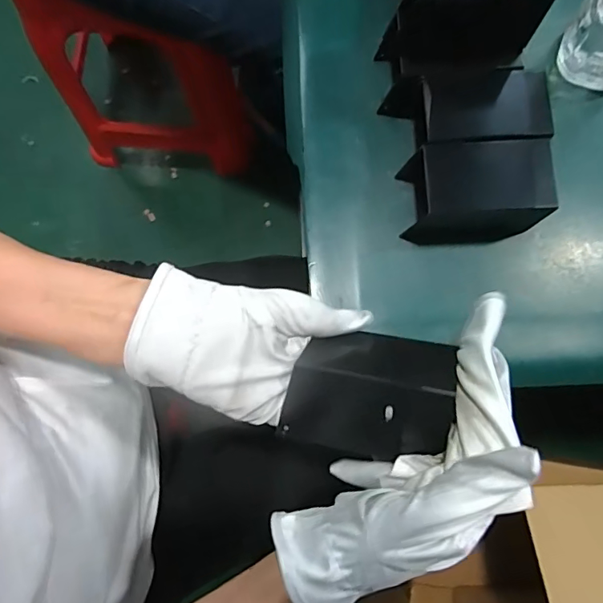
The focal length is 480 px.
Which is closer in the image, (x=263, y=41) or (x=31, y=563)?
(x=31, y=563)

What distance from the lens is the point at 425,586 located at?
2.302 feet

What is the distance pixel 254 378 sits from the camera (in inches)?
11.47

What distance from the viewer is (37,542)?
30.7 cm

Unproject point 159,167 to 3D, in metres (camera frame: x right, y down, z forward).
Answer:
(-0.350, -0.332, 1.185)

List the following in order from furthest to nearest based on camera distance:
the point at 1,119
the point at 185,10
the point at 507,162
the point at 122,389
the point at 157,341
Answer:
the point at 1,119 > the point at 185,10 > the point at 122,389 > the point at 507,162 > the point at 157,341

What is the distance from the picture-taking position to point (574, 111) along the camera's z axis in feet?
1.387

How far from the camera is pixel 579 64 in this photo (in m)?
0.407

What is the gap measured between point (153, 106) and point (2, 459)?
115.5 cm

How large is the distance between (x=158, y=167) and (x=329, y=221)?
0.910 meters

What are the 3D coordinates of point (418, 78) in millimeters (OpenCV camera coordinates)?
(90, -171, 368)

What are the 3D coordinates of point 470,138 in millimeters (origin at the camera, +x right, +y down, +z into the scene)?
(125, -121, 356)

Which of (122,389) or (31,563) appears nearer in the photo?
(31,563)

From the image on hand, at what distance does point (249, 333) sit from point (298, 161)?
0.194 meters

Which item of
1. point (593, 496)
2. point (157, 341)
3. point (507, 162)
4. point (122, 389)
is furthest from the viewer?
point (593, 496)

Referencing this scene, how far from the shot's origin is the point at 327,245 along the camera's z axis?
0.399 m

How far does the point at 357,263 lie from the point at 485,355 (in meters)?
0.162

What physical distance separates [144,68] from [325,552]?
132.3 cm

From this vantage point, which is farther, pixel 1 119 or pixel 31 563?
pixel 1 119

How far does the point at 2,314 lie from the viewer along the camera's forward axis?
305 mm

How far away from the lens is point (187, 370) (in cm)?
28.6

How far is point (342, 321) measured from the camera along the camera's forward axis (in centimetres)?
30.9

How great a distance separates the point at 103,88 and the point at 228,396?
1.250 meters
